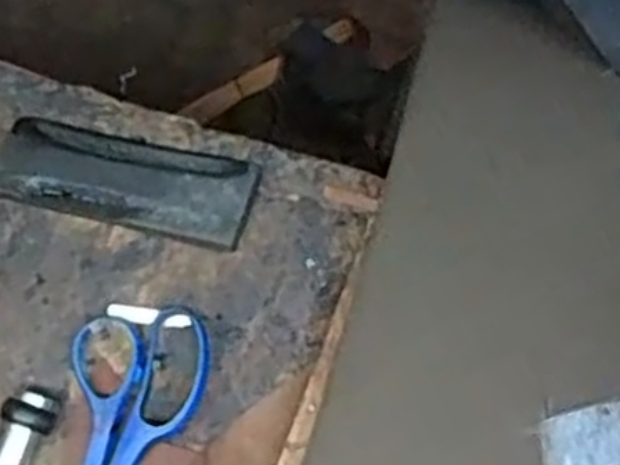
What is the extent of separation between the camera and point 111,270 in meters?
0.530

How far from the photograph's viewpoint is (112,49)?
1659 millimetres

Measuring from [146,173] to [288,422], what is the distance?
160 mm

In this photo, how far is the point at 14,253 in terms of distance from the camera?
1.756 ft

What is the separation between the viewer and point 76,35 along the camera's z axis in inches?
65.12

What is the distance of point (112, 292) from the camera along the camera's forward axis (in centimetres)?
52.5

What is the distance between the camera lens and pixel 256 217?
0.539 metres

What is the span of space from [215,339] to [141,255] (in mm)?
66

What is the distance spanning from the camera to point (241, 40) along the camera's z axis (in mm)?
1674

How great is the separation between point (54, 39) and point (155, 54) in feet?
0.585

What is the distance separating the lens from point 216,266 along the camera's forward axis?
0.529 meters

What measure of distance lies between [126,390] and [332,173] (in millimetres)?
167

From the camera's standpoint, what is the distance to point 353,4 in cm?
167.0

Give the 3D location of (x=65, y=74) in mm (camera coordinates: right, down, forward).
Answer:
(-429, -278, 1651)

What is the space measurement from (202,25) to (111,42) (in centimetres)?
16.4

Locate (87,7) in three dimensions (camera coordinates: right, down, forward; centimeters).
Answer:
(-39.1, -39.6, 165.4)

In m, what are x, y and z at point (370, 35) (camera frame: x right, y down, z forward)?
(0.100, -0.331, 1.604)

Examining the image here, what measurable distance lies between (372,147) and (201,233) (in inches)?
40.14
